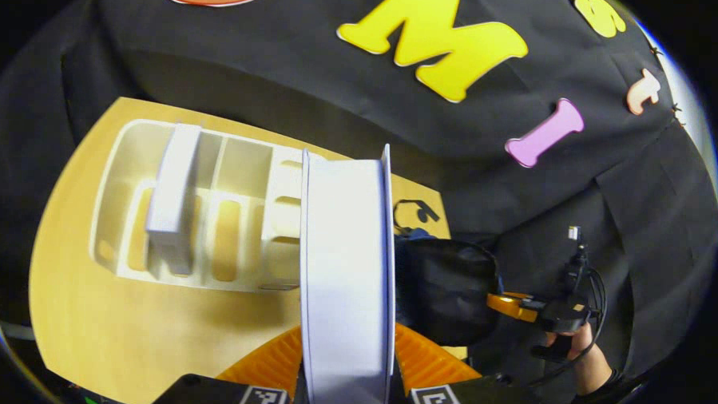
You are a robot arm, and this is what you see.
**What is the distance between the point at <392, 60> and the point at <339, 147>, measured point to point (centimeters)? Leave out the unit.**
32.5

**What is the distance between the point at <298, 292> and the point at <291, 339>, measured point to point (centimeters)? Leave out the unit.**
38.7

**What is the distance between the point at <538, 290> and the white book near <348, 287>, measured point to point (centimeters)? Leave out the unit.**
115.2

**What is the distance between the point at <218, 64> and the point at <193, 326>, measured point to point (centimeters)? Leave out the unit.**
58.6

**Quick one: the white book near <348, 287> nearer the lens than the point at <538, 290>?**
Yep.

**Depth-wise, the point at <291, 339> or the point at <392, 60>: which comes first?**
point at <291, 339>

